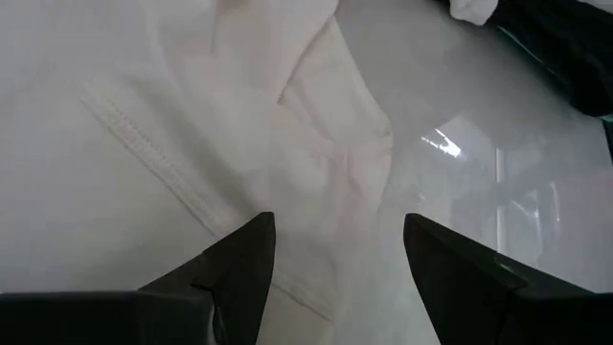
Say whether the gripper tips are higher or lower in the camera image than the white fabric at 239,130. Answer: Lower.
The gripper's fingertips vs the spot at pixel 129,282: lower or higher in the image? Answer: Higher.
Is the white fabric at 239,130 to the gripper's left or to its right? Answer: Left.
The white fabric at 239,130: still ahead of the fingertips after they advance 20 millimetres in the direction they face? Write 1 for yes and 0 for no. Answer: 1
